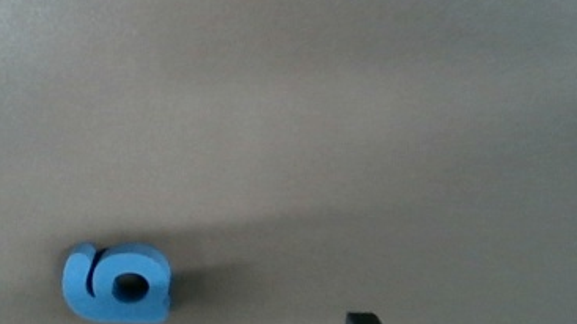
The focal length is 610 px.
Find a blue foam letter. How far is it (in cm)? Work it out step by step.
Location: (96, 296)
Edges: (63, 283), (170, 283)
Apparent span = 170 - 63 = 107 px
True span: about 3.3 cm
Depth = focal length * true span / apparent span = 610 * 3.3 / 107 = 18.8 cm
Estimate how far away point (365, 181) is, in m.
0.192
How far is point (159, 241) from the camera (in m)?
0.195
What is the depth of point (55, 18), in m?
0.182
